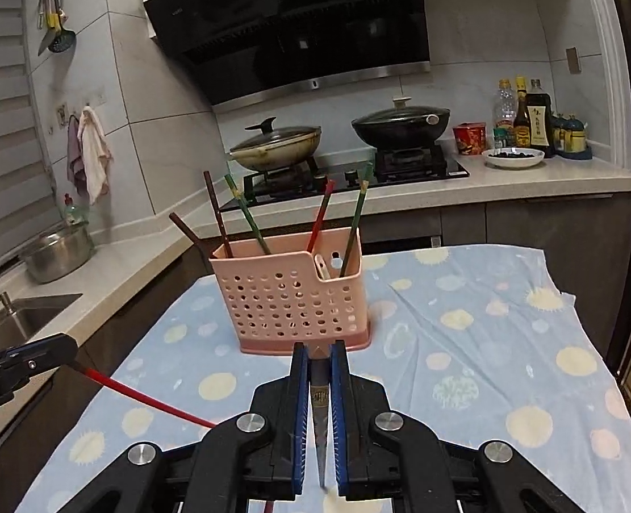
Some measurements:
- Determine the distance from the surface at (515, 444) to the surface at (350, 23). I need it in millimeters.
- About 1253 millimeters.
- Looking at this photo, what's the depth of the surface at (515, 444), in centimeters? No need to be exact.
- About 25 centimeters.
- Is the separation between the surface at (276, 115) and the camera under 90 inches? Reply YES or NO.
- YES.
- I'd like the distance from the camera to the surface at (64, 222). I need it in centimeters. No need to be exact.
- About 108 centimeters.
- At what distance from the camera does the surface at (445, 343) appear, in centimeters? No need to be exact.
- About 41 centimeters.
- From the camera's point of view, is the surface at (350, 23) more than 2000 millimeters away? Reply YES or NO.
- NO.
